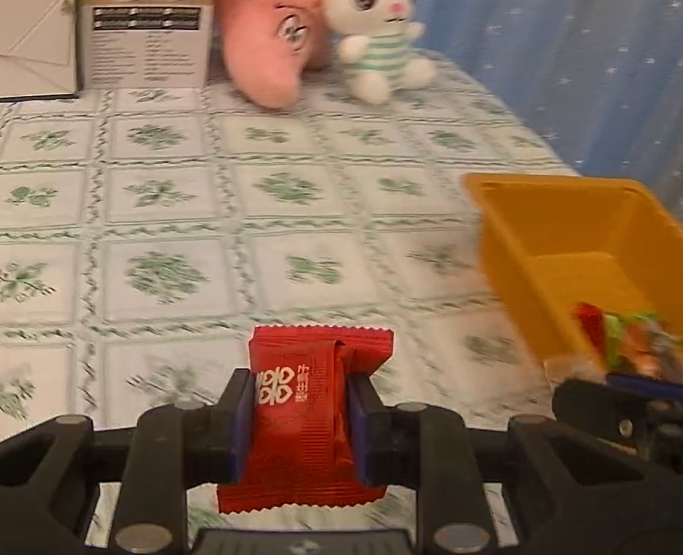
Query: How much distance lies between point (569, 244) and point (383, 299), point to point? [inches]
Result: 7.6 inches.
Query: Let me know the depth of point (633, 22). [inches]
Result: 30.4 inches.
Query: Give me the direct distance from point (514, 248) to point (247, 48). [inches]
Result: 13.4 inches.
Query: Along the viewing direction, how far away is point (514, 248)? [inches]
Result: 13.1 inches.
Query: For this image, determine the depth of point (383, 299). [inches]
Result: 14.4 inches.
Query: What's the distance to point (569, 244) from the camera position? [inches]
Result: 17.6 inches.
